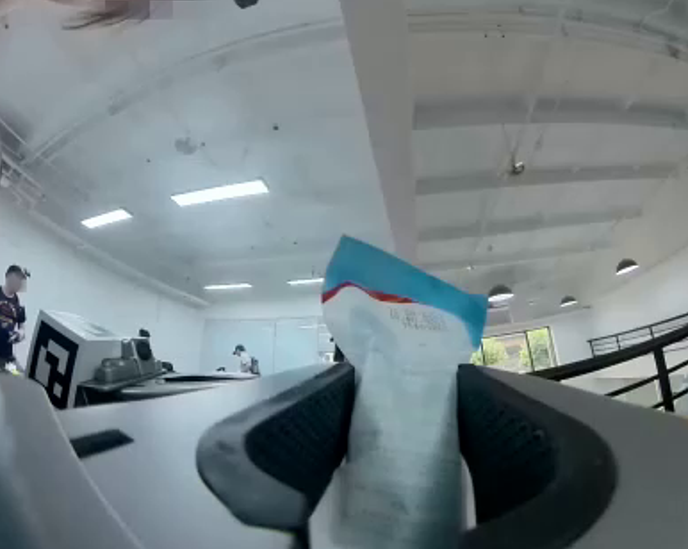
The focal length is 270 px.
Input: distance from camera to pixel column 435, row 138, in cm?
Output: 306.6
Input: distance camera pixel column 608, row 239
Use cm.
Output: 495.5
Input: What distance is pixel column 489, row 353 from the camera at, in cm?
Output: 775.4
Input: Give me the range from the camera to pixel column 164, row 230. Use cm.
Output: 561.6
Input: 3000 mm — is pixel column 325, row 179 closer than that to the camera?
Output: No.
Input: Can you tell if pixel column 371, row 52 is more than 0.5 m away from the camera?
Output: Yes.
